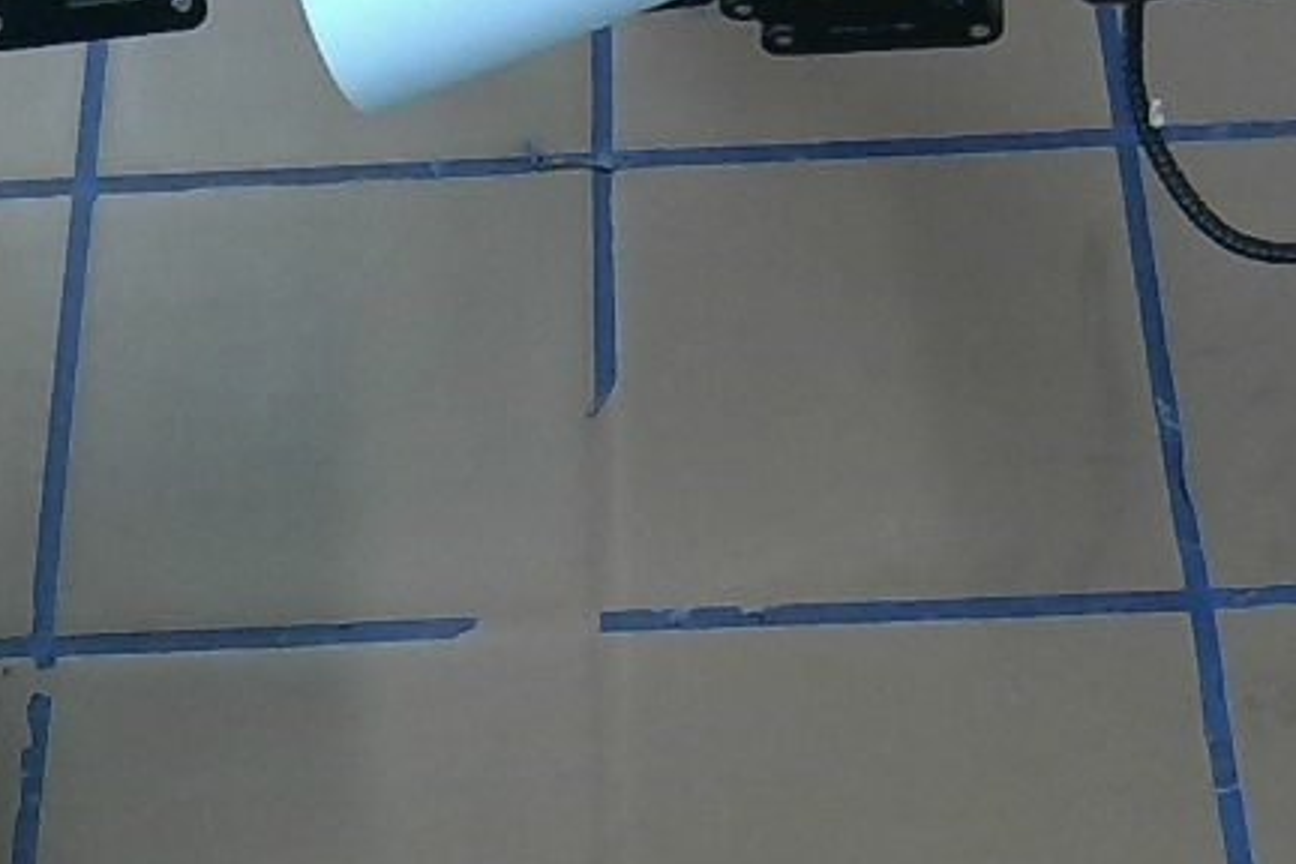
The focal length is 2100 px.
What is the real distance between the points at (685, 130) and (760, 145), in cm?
3.6
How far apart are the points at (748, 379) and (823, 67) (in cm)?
17.1
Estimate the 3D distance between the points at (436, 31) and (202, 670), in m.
0.46
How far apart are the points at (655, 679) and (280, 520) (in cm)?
18.0
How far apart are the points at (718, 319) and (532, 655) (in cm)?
18.5
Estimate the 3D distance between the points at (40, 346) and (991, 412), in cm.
43.0
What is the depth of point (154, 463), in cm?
93.6
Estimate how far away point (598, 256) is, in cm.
96.3
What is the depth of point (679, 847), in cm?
84.1
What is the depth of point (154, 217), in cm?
98.7
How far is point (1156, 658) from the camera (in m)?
0.87
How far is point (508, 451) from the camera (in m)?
0.92
